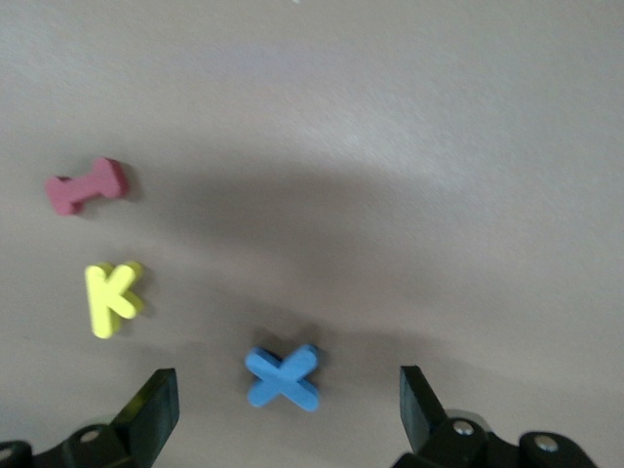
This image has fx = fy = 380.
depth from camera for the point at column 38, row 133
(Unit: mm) 162 mm
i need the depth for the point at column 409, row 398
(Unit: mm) 131 mm
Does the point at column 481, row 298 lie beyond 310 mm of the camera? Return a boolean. false
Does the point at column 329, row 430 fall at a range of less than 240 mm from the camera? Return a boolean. true
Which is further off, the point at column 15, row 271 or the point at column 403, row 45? the point at column 15, row 271
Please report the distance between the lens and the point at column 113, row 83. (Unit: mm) 157 mm
